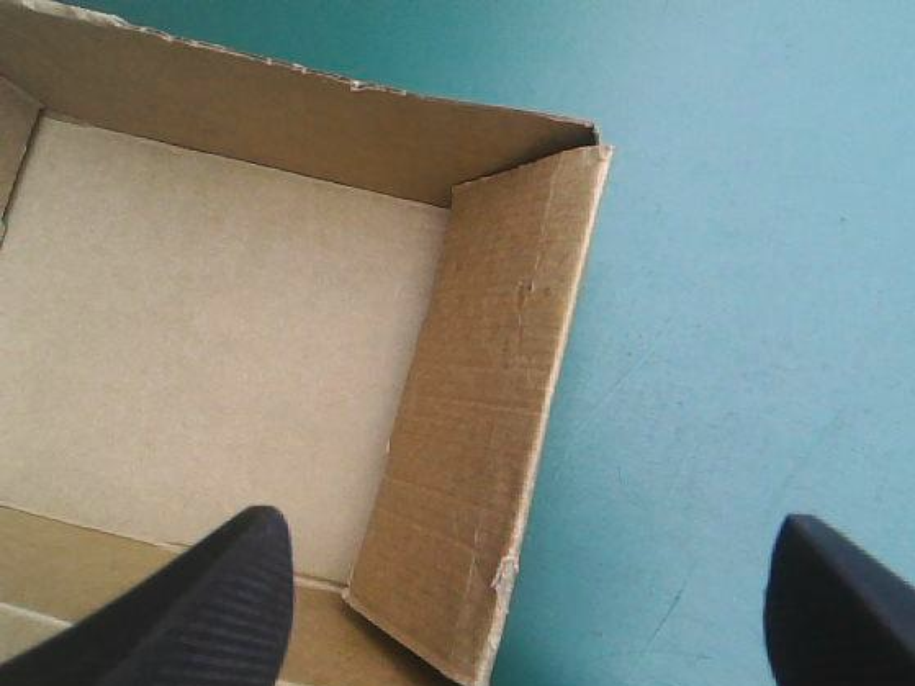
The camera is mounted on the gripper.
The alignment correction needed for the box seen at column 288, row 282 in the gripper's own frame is 0.107 meters left and 0.026 meters down.
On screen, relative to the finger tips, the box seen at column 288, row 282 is higher.
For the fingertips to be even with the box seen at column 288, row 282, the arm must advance 0.251 meters.
